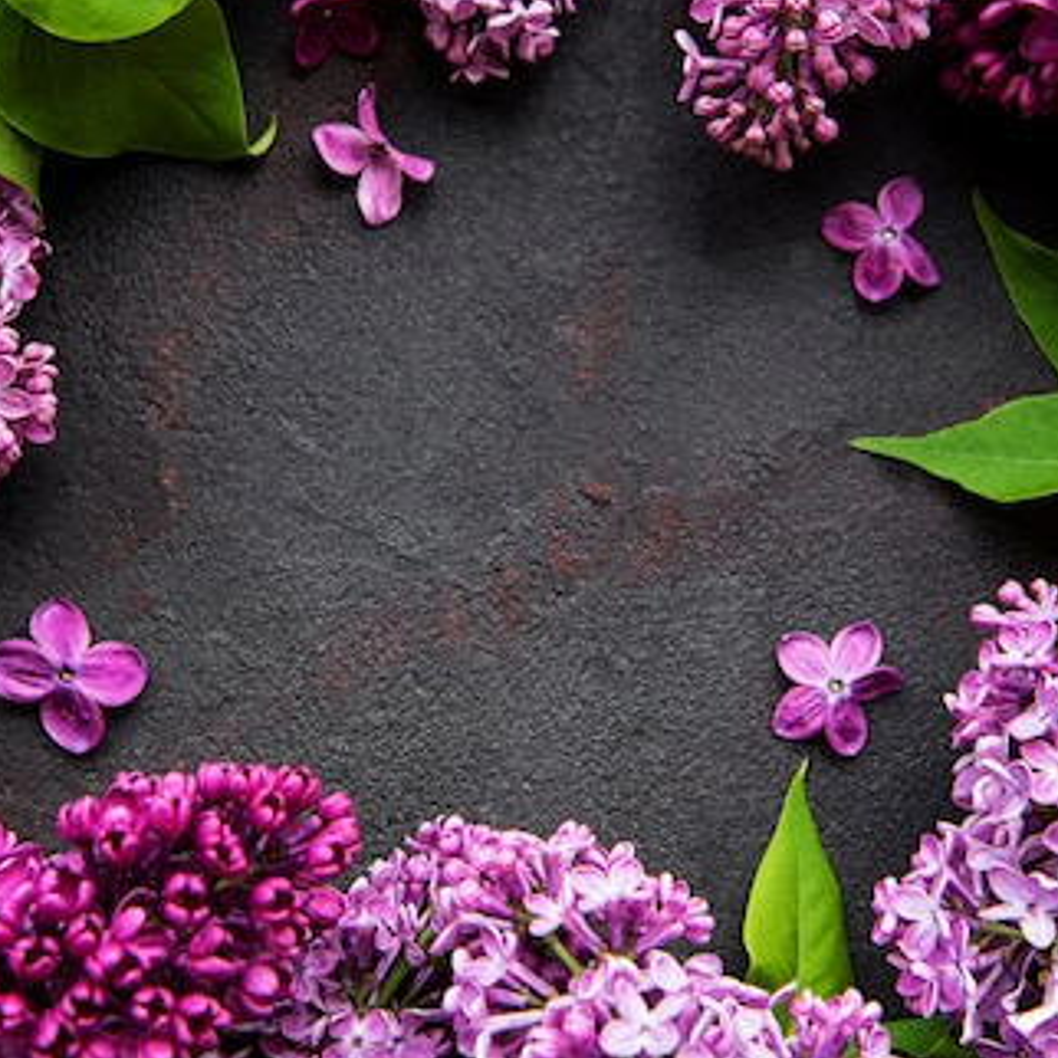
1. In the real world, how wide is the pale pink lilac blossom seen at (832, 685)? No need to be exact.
~0.02m
